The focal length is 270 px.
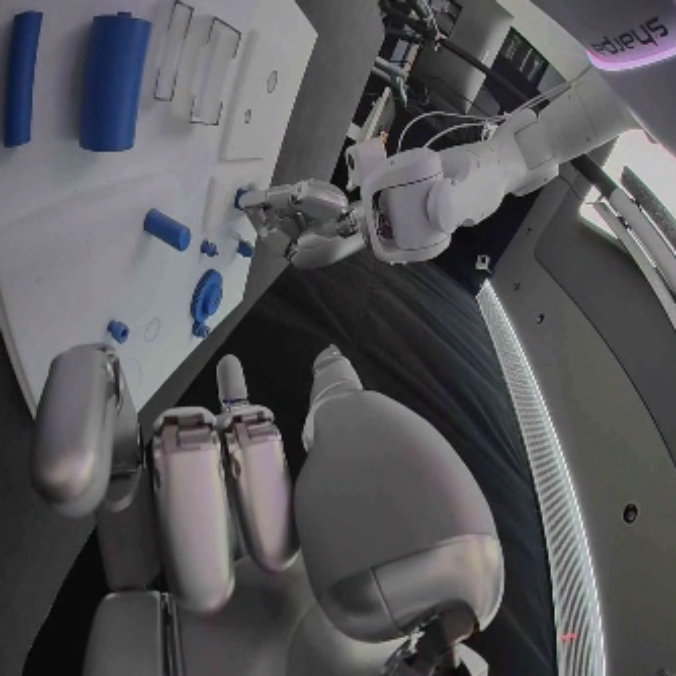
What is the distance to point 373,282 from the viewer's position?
168.2 cm

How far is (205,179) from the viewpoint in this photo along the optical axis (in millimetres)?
243

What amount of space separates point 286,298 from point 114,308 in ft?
3.205

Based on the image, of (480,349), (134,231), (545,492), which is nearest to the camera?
(134,231)

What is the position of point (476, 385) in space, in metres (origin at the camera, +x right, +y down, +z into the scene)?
(0.882, 0.219, 1.614)

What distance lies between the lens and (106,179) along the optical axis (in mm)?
130

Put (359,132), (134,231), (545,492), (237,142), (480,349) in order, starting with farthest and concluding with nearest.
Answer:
(480,349) → (359,132) → (545,492) → (237,142) → (134,231)

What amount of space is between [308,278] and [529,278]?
204.9 centimetres

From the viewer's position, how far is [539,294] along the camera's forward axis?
1.936 meters

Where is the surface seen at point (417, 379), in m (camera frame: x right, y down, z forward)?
(0.384, 0.153, 1.282)

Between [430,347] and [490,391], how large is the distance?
0.554 metres

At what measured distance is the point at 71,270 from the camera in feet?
0.385

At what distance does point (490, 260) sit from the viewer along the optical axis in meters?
2.815

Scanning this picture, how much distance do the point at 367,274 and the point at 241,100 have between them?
1.516 m

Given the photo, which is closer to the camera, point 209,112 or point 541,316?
point 209,112

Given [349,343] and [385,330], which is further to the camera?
[385,330]

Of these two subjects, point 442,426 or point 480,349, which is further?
point 480,349

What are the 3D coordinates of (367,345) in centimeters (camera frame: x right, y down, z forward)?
(13.0, 2.5, 122.6)

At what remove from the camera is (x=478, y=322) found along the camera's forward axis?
2451 millimetres

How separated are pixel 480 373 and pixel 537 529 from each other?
0.896 metres

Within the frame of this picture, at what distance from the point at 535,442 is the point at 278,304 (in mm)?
1601

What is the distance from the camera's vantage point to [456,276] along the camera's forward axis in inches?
116.10

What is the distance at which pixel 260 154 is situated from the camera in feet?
1.065
